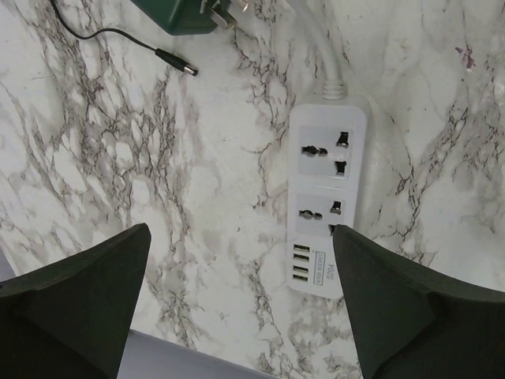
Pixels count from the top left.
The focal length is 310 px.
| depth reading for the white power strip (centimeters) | 22 |
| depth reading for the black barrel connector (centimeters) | 24 |
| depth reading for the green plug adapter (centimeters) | 18 |
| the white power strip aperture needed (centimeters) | 5 |
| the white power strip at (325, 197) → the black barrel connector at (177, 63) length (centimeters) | 15 |
